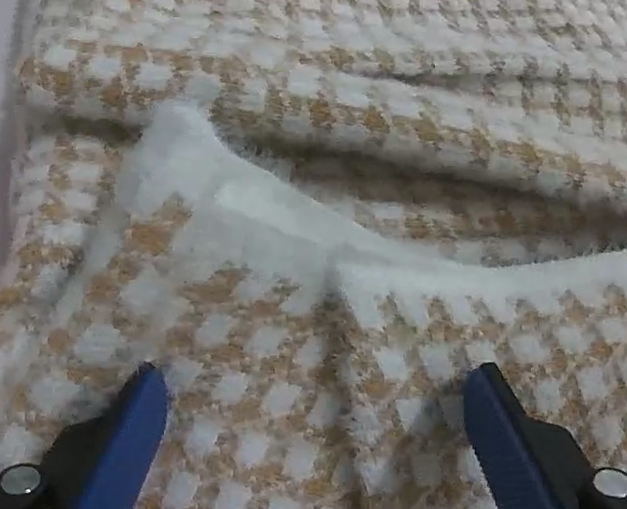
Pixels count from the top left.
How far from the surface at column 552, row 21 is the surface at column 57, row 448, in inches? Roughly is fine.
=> 8 inches
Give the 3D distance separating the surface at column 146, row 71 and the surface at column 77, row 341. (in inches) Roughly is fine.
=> 3 inches
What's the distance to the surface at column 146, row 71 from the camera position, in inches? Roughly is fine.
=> 5 inches
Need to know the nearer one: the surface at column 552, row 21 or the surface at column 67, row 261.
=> The surface at column 67, row 261
